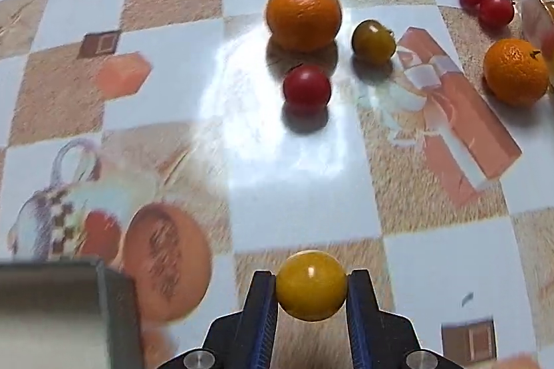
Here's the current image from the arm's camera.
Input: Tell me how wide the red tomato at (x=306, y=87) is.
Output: about 2.2cm
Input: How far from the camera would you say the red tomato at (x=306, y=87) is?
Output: about 17.9cm
